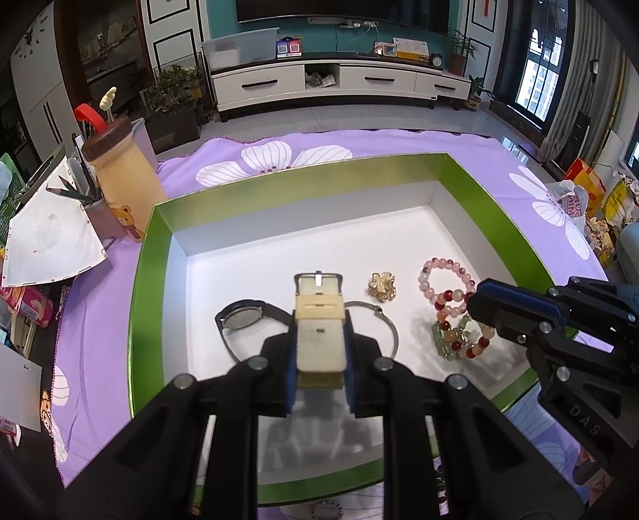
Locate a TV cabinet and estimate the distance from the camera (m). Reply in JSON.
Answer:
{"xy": [340, 84], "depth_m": 1.395}

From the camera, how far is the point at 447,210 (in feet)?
0.758

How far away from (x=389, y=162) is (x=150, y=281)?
21.4 cm

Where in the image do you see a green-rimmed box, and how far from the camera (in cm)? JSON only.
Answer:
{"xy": [152, 256], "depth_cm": 14.9}

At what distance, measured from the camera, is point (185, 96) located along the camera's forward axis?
1275 mm

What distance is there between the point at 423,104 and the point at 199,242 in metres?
2.111

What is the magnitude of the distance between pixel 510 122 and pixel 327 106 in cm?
200.3

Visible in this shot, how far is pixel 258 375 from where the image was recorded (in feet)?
0.239

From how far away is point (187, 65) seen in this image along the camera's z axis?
46.86 inches

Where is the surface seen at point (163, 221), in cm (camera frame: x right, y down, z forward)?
(-13.2, -2.8, 17.7)

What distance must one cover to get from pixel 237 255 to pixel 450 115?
218.9 cm

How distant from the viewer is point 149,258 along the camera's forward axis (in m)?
0.145

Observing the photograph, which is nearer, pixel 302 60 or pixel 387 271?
pixel 387 271

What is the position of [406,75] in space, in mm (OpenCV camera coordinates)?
(646, -1316, 1377)

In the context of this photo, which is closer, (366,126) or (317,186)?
(317,186)

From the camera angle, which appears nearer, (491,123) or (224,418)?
(224,418)

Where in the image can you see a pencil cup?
(102, 212)

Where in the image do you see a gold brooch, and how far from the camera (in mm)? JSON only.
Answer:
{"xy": [382, 286], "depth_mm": 189}

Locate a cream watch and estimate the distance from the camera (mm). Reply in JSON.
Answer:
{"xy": [320, 316], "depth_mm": 106}

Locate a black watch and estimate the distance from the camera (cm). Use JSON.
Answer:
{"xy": [244, 320], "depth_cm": 17.1}

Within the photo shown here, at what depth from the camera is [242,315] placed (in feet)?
0.543

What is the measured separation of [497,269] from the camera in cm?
17.6

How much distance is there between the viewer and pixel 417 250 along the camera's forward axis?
0.736 feet
